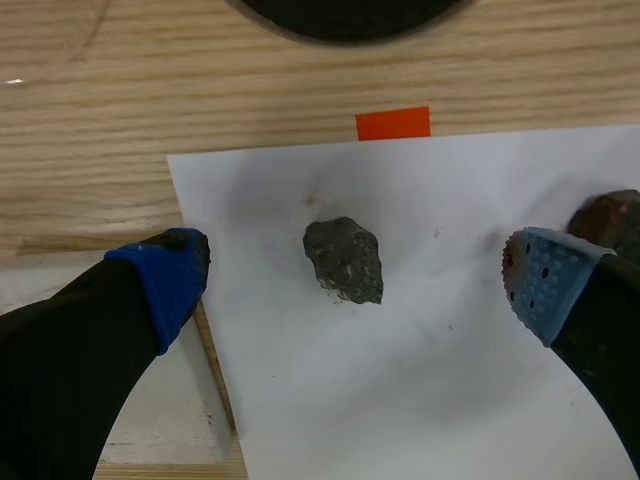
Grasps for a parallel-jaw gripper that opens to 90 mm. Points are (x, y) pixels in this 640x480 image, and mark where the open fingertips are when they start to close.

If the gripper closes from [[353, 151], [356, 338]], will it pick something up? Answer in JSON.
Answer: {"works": true}

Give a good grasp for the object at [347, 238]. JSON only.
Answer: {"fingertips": [[270, 252], [417, 260]]}

